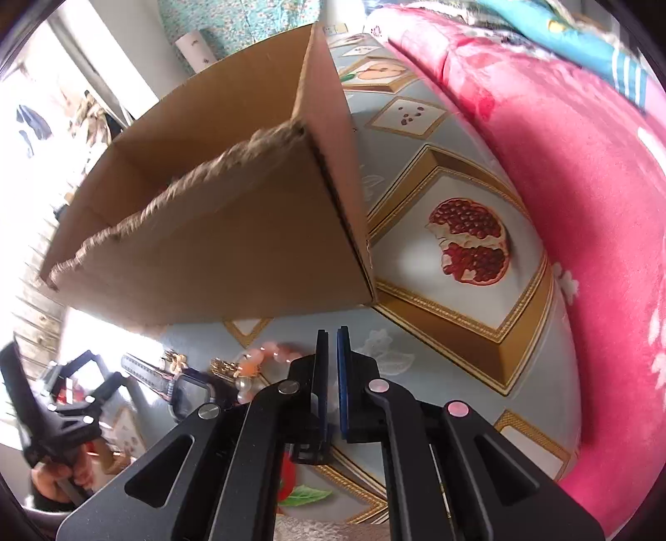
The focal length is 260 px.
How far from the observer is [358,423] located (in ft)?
0.219

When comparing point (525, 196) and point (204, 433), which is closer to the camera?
point (204, 433)

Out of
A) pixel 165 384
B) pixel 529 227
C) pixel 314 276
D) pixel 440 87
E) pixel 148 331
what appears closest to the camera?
pixel 314 276

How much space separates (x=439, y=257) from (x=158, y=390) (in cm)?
22.5

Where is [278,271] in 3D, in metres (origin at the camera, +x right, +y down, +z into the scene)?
(-0.021, -0.002, 0.103)

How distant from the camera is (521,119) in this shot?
151mm

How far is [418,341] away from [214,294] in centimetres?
10.9

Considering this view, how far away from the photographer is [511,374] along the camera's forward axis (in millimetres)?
100

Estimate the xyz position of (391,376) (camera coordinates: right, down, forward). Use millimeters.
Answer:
(31, 52, 123)

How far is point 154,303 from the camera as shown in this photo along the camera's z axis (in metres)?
0.136

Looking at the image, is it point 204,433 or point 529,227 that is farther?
point 529,227

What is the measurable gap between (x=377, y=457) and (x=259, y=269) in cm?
10.9

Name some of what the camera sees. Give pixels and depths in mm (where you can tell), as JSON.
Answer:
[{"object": "small gold trinket", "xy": [223, 366], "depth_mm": 154}, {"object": "pink bead bracelet", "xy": [267, 354]}, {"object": "cardboard box", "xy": [217, 233], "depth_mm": 77}, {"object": "purple watch", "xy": [190, 389], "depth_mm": 138}]

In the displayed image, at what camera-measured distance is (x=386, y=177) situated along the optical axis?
18.0cm

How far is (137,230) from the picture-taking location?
0.228 ft

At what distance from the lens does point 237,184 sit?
0.192ft

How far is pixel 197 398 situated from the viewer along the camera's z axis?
0.443ft
